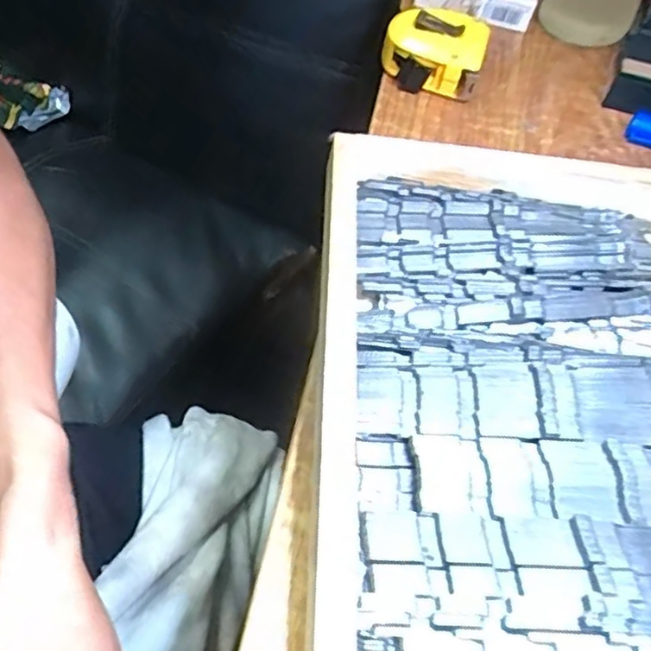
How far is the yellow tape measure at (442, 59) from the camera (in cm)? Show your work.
Edges: (384, 40), (483, 62)
Physical span ≈ 7.1 cm
Span in pixels = √((483 − 384)² + (62 − 40)²) = 101 px
Focal length ≈ 640 px
Distance = focal length × physical span / span in pixels = 640 × 7.1 / 101 = 45.0 cm
